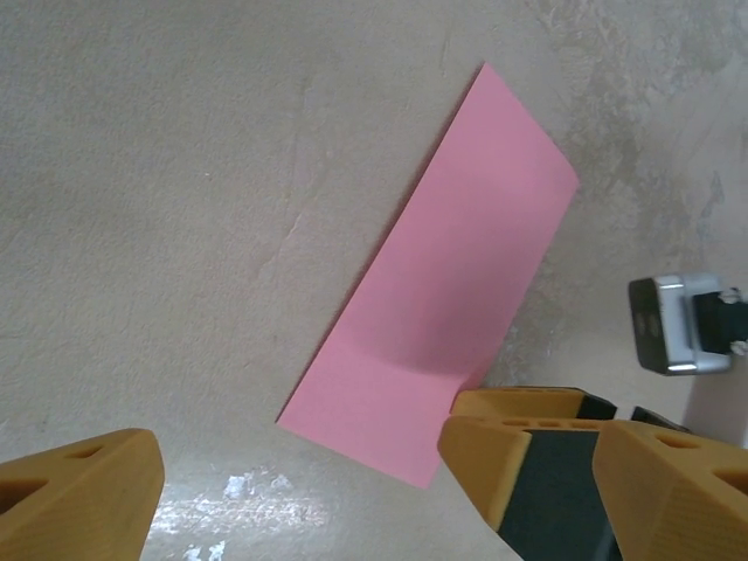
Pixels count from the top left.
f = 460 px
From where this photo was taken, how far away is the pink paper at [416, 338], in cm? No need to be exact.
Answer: Roughly 22cm.
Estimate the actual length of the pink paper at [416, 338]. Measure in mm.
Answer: Estimated 200mm.
